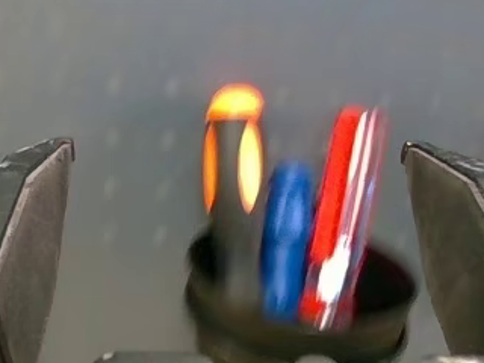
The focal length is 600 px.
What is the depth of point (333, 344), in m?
0.183
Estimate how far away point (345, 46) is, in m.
0.256
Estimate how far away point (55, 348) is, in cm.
30.1
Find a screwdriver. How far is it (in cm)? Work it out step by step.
Position in the image: (286, 232)
Opposite edges: (262, 238), (307, 243)
Span in pixels = sqrt((307 - 262)^2 + (243 - 238)^2) = 45 px
Real span: about 1.9 cm
Depth = focal length * real span / span in pixels = 600 * 1.9 / 45 = 25.3 cm
